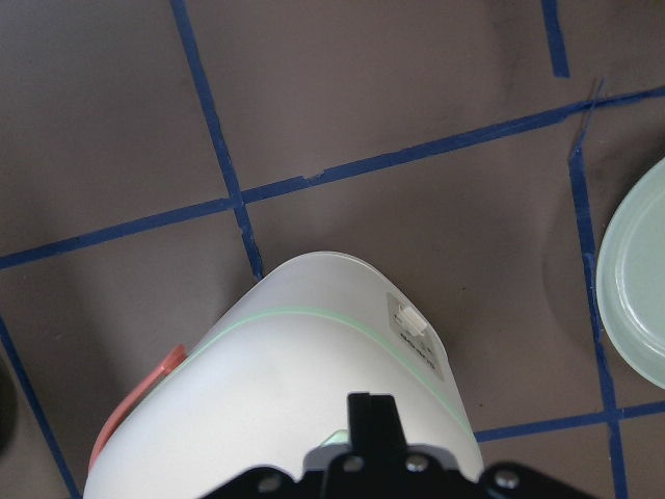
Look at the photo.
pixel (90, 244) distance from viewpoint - 385 mm
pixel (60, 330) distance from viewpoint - 409 mm
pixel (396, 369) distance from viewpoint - 215 mm
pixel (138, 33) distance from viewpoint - 339 mm
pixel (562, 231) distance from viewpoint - 347 mm
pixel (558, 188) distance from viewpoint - 340 mm
